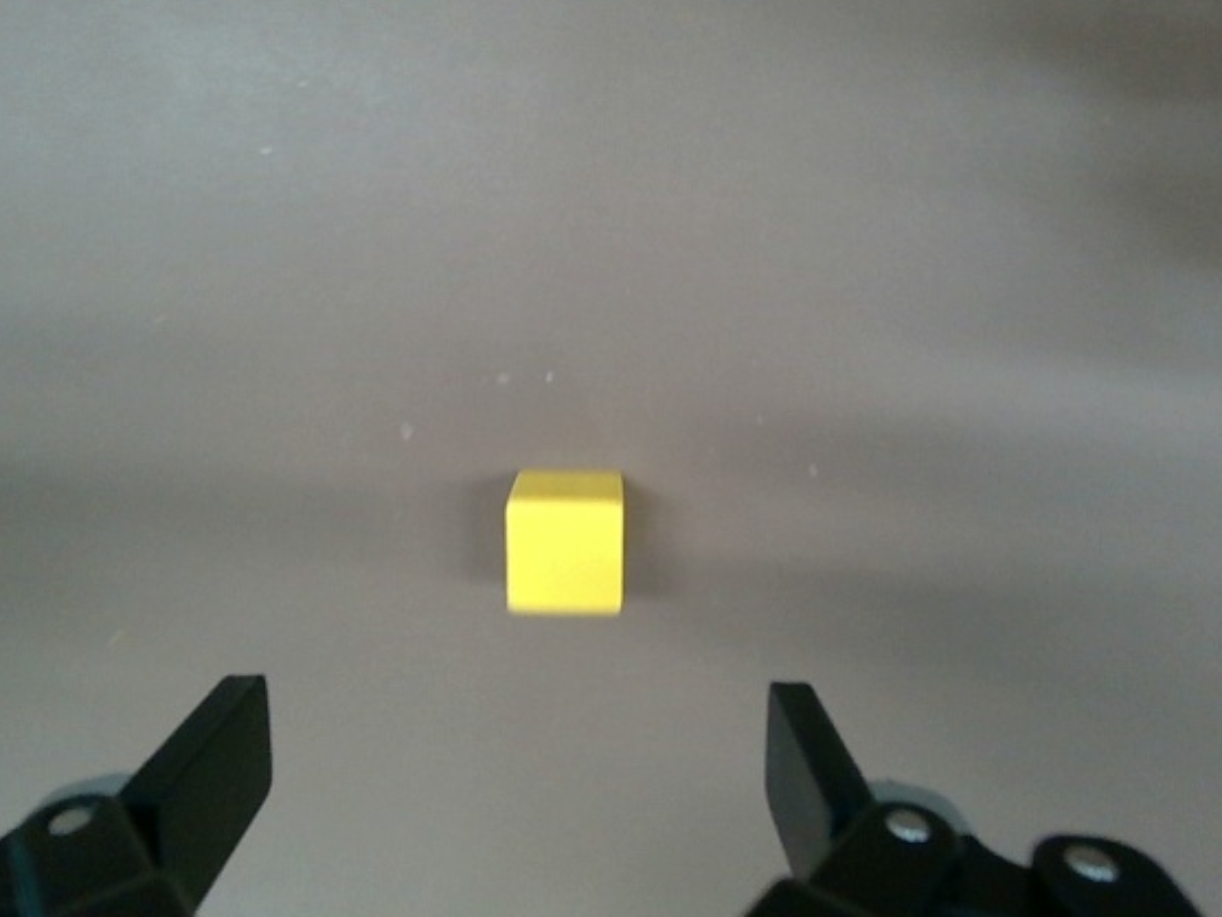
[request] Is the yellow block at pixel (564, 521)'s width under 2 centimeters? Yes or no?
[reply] no
